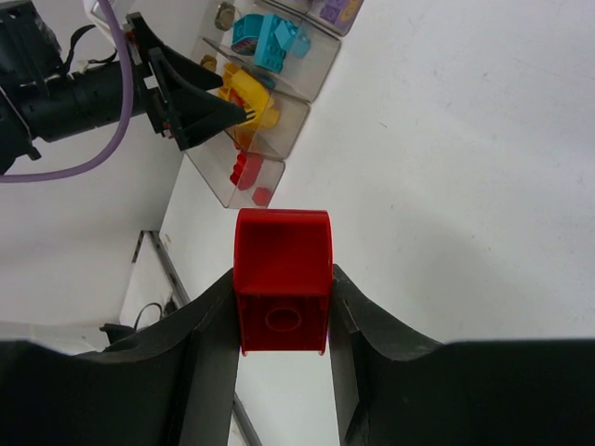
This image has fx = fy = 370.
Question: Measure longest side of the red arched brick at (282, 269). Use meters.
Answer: 0.051 m

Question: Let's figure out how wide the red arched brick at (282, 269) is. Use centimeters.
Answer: 3.2 cm

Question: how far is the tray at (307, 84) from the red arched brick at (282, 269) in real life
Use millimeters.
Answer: 364 mm

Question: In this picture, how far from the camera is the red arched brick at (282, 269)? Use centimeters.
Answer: 12.1 cm

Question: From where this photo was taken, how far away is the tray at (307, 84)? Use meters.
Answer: 0.435 m

